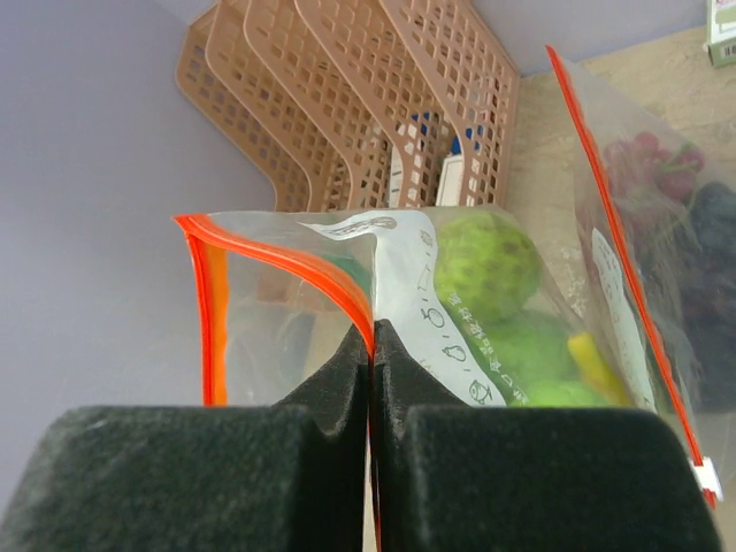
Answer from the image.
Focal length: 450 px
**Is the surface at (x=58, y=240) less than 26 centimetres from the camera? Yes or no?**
No.

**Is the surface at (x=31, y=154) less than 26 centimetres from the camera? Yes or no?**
No.

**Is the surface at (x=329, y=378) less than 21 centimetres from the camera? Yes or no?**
Yes.

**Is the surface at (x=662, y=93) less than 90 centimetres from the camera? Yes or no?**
Yes.

